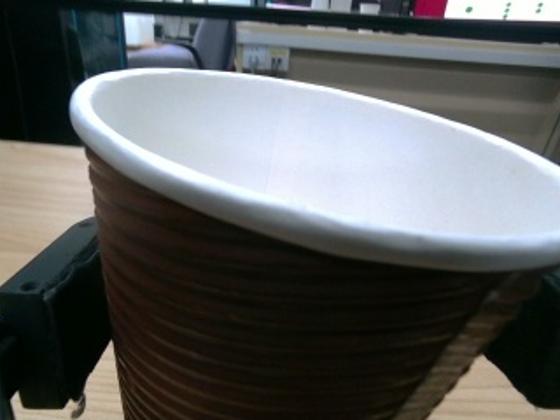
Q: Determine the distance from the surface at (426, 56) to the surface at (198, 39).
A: 2.43m.
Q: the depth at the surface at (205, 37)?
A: 3.25m.
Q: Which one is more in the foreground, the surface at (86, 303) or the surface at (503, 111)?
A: The surface at (86, 303).
